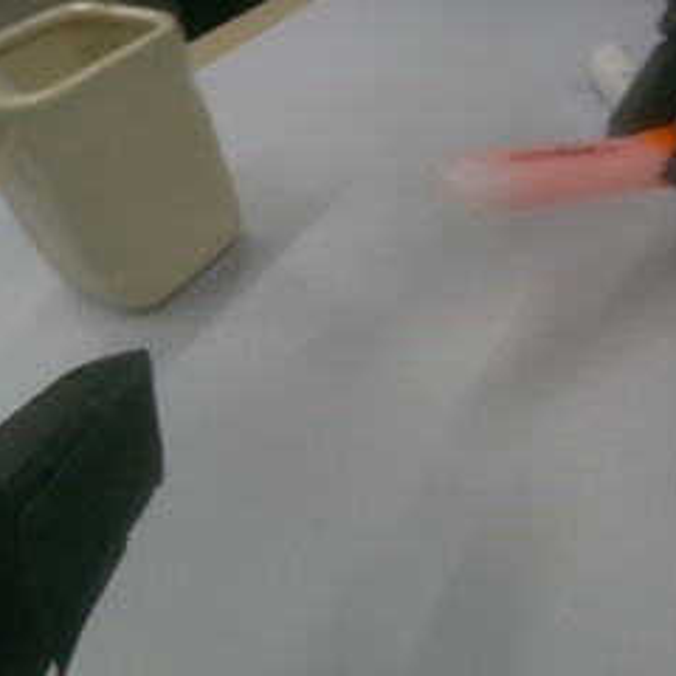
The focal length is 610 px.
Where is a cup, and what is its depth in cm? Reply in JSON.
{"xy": [91, 142], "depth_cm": 22.4}
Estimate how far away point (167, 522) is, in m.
0.212
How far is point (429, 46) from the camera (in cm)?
45.4
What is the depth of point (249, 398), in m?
0.245
